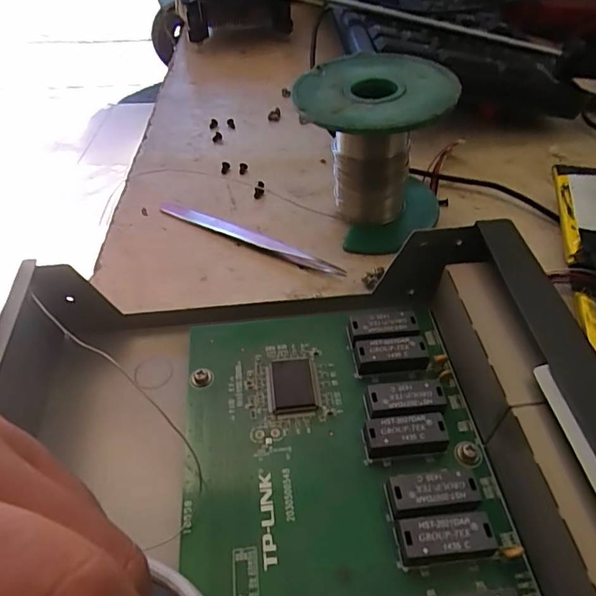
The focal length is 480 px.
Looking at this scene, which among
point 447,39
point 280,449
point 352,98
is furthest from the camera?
point 447,39

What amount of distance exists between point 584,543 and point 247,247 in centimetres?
17.0

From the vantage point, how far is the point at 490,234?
0.574 feet

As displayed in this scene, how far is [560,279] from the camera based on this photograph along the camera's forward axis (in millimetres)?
208

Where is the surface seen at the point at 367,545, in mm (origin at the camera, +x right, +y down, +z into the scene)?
(20, 70, 137)

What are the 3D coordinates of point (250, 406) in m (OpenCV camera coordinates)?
(-0.016, 0.037, 0.166)

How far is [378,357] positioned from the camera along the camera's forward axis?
0.170m

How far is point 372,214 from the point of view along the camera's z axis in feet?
0.761

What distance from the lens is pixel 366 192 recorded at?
0.736 feet

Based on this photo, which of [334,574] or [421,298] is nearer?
[334,574]

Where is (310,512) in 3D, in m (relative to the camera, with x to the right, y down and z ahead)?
(0.004, 0.064, 0.143)

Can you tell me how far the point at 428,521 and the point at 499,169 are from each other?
0.210 m

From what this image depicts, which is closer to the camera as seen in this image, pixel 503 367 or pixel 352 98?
pixel 503 367

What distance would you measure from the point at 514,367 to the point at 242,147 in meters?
0.212

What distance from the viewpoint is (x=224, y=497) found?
0.146 meters

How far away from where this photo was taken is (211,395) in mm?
170

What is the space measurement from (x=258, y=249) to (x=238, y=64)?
8.51 inches

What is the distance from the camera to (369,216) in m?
0.233

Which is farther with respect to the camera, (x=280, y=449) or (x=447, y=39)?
(x=447, y=39)

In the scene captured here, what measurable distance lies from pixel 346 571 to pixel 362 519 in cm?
1.5

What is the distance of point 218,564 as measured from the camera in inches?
5.25

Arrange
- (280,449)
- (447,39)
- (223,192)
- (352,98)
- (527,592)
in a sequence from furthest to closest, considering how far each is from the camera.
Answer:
(447,39) → (223,192) → (352,98) → (280,449) → (527,592)

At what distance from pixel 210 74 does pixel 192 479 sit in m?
0.307
